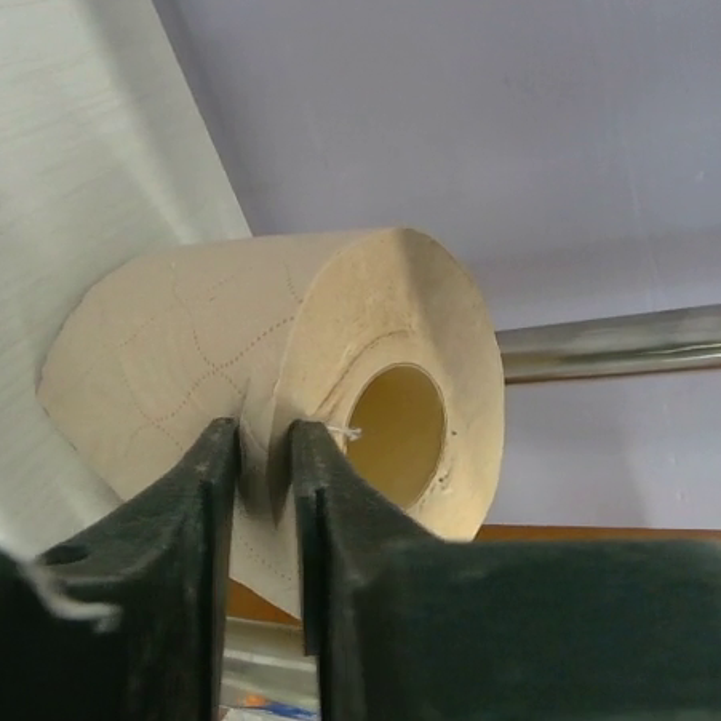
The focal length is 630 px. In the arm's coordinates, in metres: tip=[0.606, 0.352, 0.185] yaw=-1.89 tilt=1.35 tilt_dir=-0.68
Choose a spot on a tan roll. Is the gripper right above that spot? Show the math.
Tan roll: pixel (261, 352)
Going straight down, the gripper lands at: (139, 443)
Error right in the image ≈ -0.009 m, after correcting for the viewing angle (in raw pixels, the point is right of the landing spot)
Error up in the image ≈ 0.016 m
Image right, in the arm's axes = (cos(yaw), sin(yaw)) = (cos(-1.89), sin(-1.89)) = (-0.314, -0.949)
Image up, in the arm's axes = (-sin(yaw), cos(yaw)) = (0.949, -0.314)
Move = error right × image right + error up × image up = -0.009 × (-0.314, -0.949) + 0.016 × (0.949, -0.314) = (0.018, 0.004) m
New position = tip + move = (0.606, 0.352) + (0.018, 0.004) = (0.624, 0.356) m
Distance to move = √(0.018² + 0.004²) = 0.018 m
Lined up (within 0.02 m)? 0.018 < 0.02, so yes
